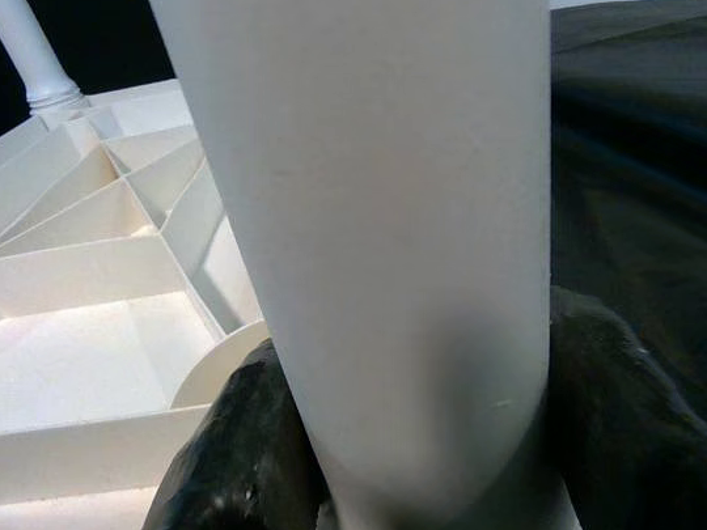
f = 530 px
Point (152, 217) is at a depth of 31.6 cm.
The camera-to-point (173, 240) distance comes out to 27.3 cm.
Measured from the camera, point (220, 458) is 6.1 cm away.
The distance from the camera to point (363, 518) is 6.9 cm.
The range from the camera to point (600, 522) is 6.2 cm.
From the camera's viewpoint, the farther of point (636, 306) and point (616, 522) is point (636, 306).
